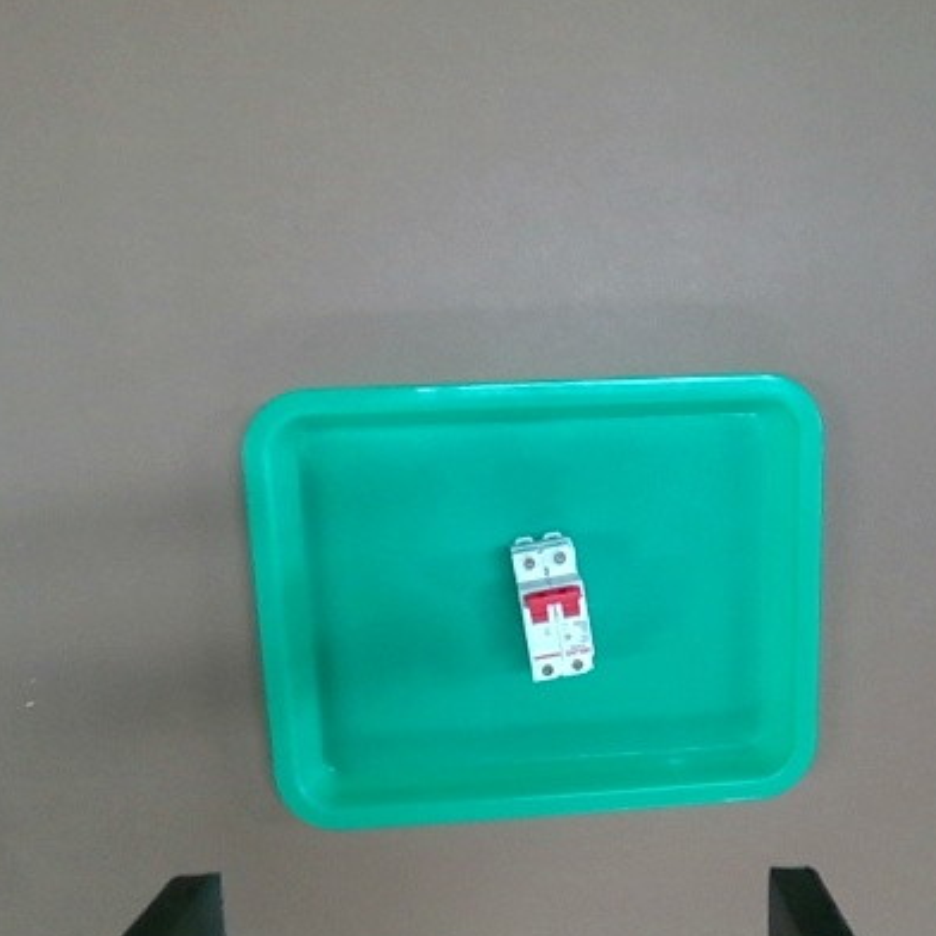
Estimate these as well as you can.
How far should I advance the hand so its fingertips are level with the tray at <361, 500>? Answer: approx. 39.4 centimetres
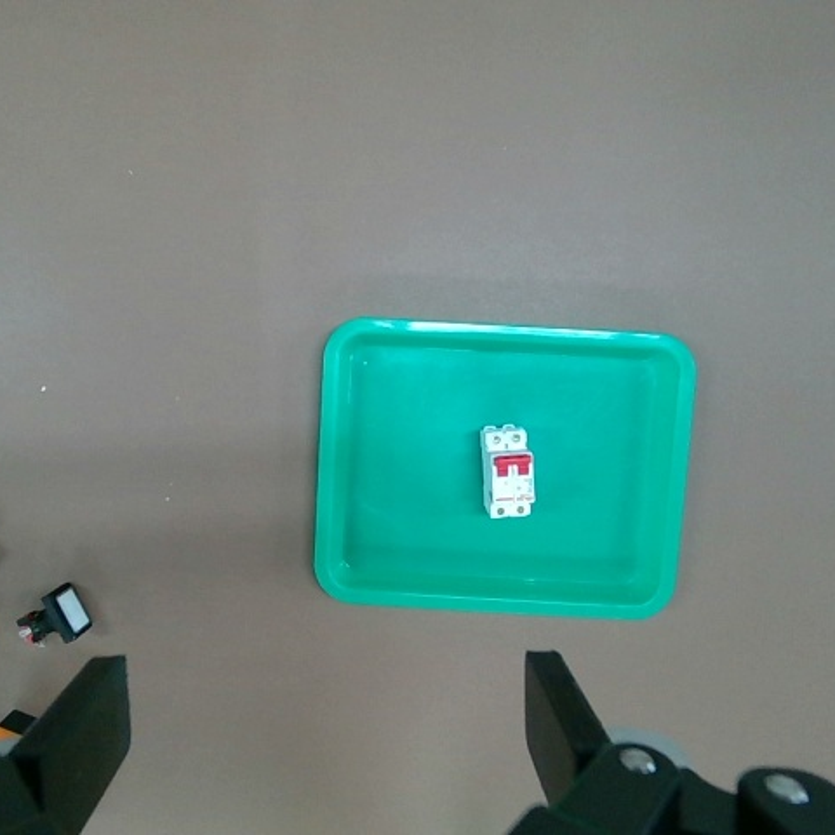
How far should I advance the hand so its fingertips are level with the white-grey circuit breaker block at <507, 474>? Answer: approx. 40.3 centimetres
